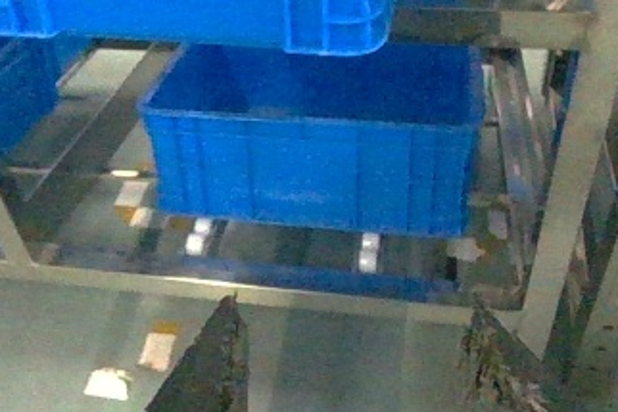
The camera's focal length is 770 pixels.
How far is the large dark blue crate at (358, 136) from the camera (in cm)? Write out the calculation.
True span ≈ 41.4 cm
Opposite edges: (145, 124), (477, 143)
Span in pixels = √((477 - 145)² + (143 - 124)²) = 333 px
Distance = focal length · true span / span in pixels = 770 · 41.4 / 333 = 95.7 cm
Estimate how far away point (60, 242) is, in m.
1.097
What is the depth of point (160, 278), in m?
1.000
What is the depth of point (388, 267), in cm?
104.3
